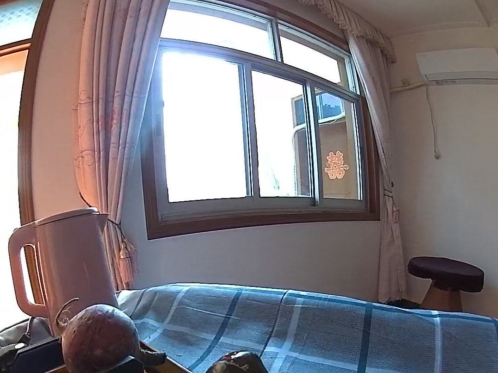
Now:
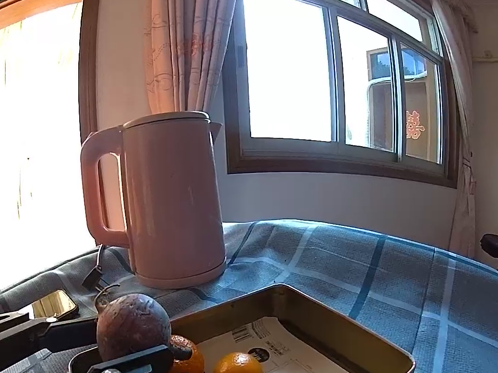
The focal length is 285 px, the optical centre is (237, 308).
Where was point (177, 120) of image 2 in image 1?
[73, 217]
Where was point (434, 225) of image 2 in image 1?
[360, 259]
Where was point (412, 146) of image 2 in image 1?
[336, 186]
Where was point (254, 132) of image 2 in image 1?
[171, 197]
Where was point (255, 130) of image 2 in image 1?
[171, 195]
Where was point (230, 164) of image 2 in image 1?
[149, 231]
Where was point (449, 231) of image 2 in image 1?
[377, 261]
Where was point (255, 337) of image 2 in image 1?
out of view
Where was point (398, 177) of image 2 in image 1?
[316, 221]
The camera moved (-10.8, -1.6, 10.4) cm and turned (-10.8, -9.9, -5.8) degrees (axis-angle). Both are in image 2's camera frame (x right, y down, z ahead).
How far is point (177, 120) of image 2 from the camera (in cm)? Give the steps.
Same point in image 1: (73, 217)
Lens distortion: too large to triangulate
Depth: about 27.6 cm
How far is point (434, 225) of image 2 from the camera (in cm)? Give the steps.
Same point in image 1: (360, 259)
Lens distortion: too large to triangulate
Depth: about 164.3 cm
